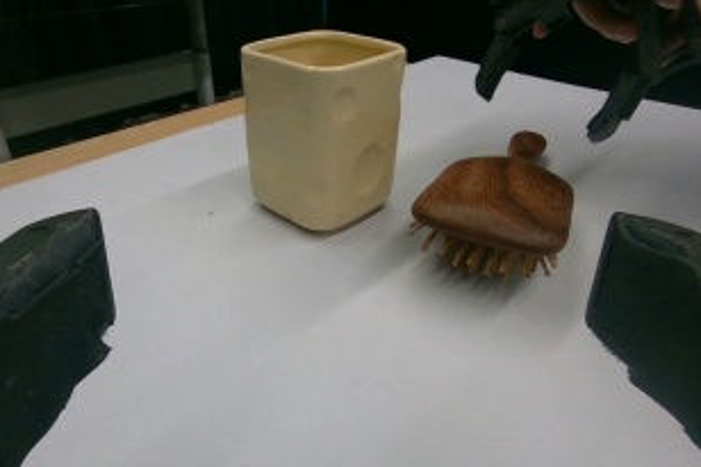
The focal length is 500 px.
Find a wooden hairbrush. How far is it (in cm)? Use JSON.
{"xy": [492, 206], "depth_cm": 26.0}
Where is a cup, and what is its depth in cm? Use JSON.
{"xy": [322, 76], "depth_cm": 26.5}
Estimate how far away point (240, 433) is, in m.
0.207
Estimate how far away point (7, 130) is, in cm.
152.9
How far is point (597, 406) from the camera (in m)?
0.220
